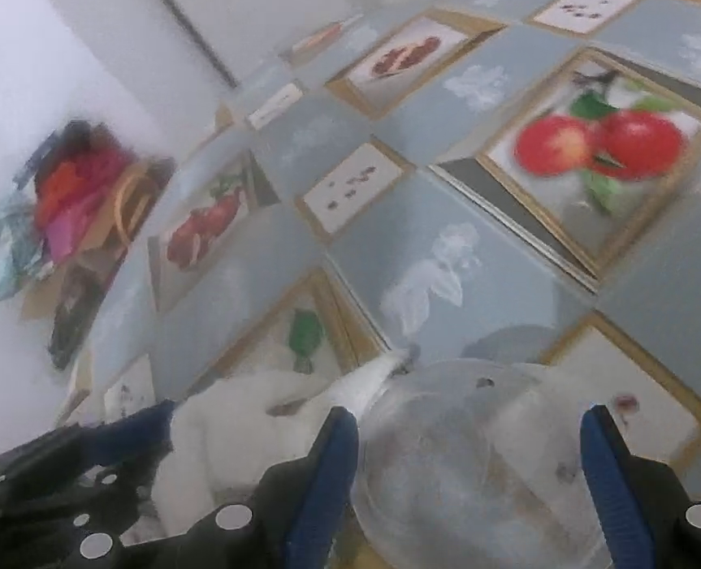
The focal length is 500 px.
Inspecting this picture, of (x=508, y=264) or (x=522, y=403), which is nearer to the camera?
(x=522, y=403)

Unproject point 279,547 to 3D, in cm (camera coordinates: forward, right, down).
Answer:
(7.3, -1.3, 4.2)

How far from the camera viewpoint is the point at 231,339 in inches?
11.20

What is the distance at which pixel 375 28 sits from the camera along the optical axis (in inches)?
17.60

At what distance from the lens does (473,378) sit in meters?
0.152

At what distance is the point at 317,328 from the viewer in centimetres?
24.7

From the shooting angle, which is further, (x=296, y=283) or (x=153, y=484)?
(x=296, y=283)

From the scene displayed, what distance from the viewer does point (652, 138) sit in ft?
0.633

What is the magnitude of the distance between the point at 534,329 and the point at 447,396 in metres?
0.050

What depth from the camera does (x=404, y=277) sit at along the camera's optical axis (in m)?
0.232

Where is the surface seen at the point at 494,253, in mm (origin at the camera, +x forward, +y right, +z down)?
(209, 61, -14)

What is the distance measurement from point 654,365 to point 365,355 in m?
0.121

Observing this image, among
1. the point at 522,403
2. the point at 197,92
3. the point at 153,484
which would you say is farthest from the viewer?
the point at 197,92

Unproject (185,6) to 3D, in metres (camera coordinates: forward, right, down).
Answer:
(1.113, -0.470, -0.707)

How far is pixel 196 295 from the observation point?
1.099ft

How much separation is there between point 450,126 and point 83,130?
1209 millimetres

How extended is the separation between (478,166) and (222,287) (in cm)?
17.6

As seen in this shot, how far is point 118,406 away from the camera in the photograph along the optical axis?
322 millimetres

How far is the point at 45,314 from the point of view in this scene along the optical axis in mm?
1133

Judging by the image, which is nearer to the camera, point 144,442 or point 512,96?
point 144,442

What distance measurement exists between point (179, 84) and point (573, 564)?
1.325 metres

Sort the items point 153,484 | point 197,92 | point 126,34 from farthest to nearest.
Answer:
point 197,92
point 126,34
point 153,484

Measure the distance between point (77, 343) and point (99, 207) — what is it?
34.3 centimetres
